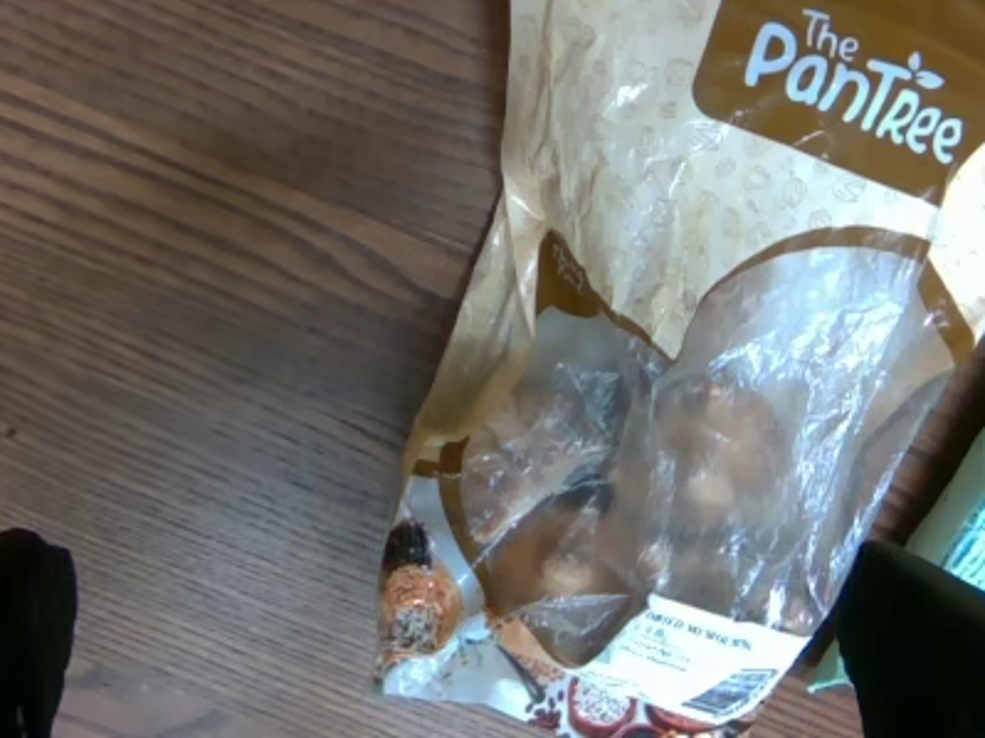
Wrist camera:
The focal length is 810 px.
distance left right from fingers to the brown snack bag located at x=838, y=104?
[A] left by 8 centimeters
[B] right by 8 centimeters
B
What left-right and up-down translation of the end effector aligns it with the white barcode label located at x=699, y=662, leaving depth alone?
[A] right by 6 centimeters; down by 9 centimeters
[B] left by 6 centimeters; up by 9 centimeters
[C] right by 6 centimeters; up by 9 centimeters
[D] left by 6 centimeters; down by 9 centimeters
A
Along the approach direction, how far is the brown snack bag past the fingertips?
[A] 9 centimeters
[B] 5 centimeters
[C] 17 centimeters
A
Please report the up or down distance, in the wrist camera image, between the gripper's pointing line and the brown snack bag.
[A] up by 4 centimeters
[B] down by 4 centimeters
A
